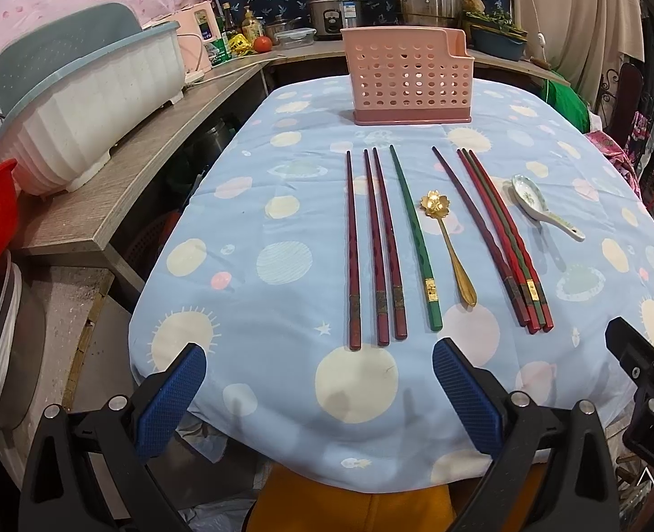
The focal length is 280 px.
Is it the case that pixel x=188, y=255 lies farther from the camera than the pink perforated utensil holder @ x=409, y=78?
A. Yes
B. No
B
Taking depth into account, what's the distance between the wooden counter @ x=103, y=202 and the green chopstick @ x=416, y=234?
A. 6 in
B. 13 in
B
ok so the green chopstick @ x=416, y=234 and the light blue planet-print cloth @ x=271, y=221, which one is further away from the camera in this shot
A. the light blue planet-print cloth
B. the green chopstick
A
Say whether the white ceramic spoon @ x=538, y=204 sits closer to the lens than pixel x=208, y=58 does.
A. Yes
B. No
A
